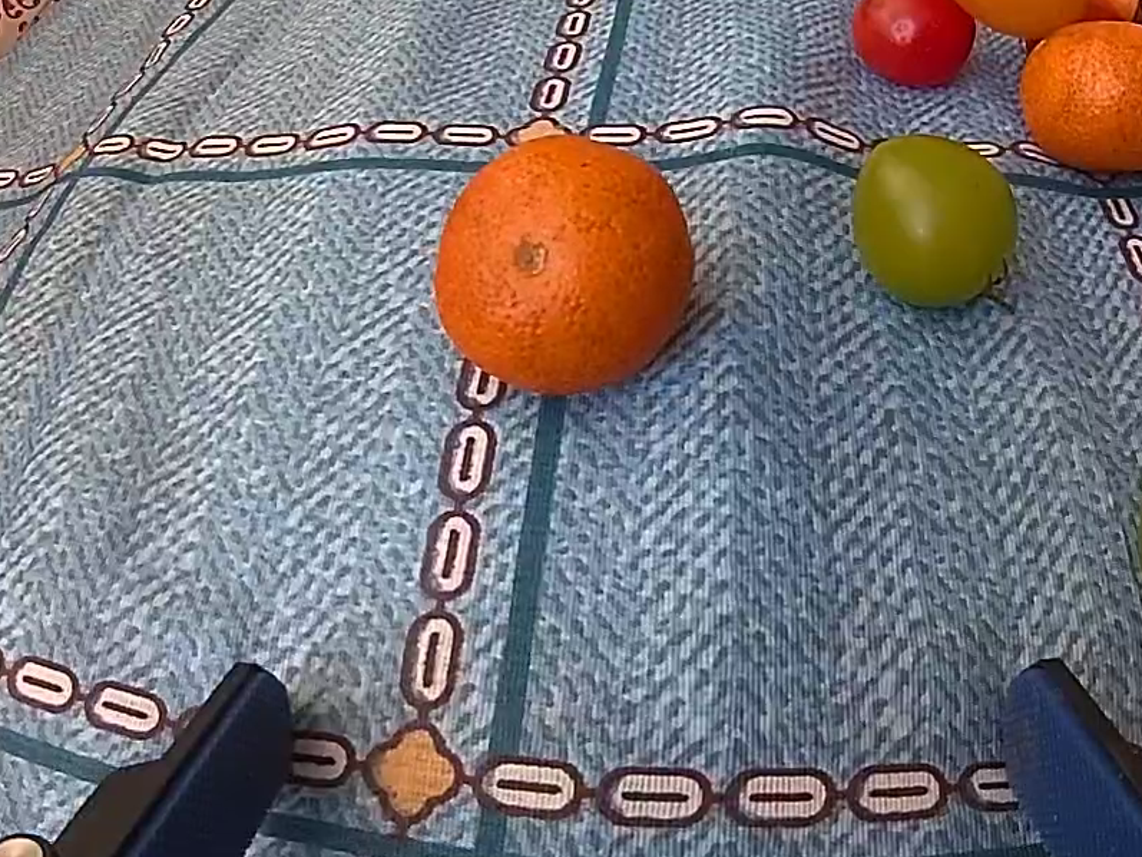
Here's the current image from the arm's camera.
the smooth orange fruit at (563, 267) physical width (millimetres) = 37
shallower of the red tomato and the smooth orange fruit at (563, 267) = smooth orange fruit
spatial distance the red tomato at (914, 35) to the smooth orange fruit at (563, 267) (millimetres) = 118
